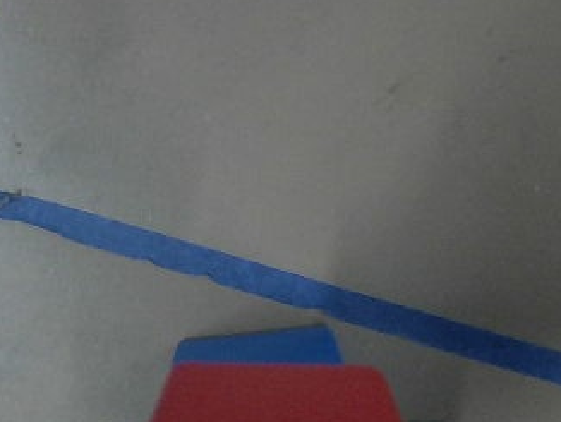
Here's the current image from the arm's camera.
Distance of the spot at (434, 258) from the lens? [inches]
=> 9.6 inches
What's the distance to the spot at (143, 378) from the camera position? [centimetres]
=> 24.8 centimetres
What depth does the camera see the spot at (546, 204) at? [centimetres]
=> 24.2 centimetres
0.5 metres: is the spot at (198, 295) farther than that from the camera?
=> no
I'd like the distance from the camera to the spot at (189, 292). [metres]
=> 0.243 metres
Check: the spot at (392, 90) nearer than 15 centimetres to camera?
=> no
